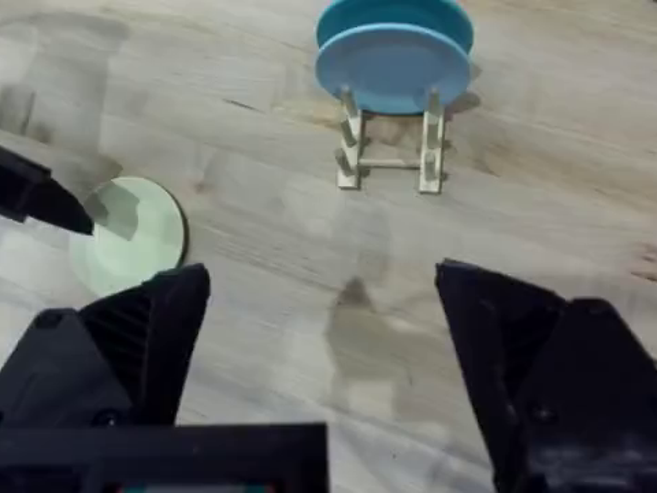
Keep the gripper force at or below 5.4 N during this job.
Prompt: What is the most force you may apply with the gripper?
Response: 5.4 N

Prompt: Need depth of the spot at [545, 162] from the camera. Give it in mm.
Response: 407

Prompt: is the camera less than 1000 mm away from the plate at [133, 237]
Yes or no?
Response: yes

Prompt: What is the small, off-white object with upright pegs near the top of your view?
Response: It is a plate rack.

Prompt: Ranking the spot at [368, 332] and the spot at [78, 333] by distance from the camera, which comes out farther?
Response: spot at [368, 332]

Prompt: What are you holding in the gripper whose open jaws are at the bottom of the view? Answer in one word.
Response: Nothing

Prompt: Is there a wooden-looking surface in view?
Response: Yes, there is.

